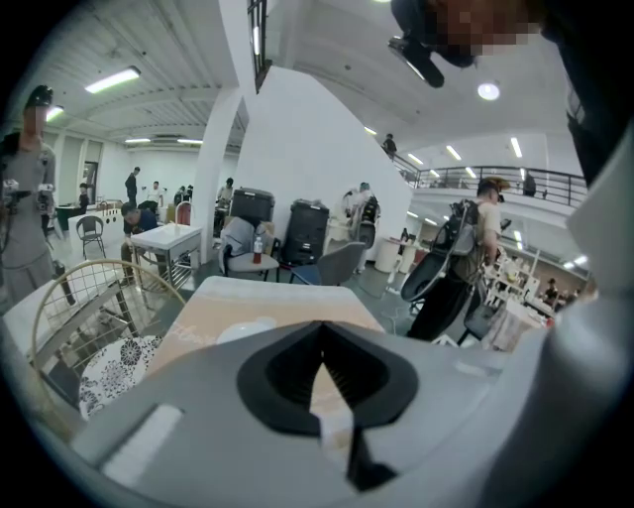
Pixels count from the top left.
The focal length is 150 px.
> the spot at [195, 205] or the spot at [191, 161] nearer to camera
the spot at [195, 205]
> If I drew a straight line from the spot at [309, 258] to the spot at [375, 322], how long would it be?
about 178 centimeters
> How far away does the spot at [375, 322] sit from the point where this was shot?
about 48 centimeters
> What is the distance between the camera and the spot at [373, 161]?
about 289 centimeters
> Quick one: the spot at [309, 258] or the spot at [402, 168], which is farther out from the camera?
the spot at [402, 168]
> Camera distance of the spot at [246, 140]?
about 209 centimeters
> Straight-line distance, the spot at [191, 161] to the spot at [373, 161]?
about 523 centimeters
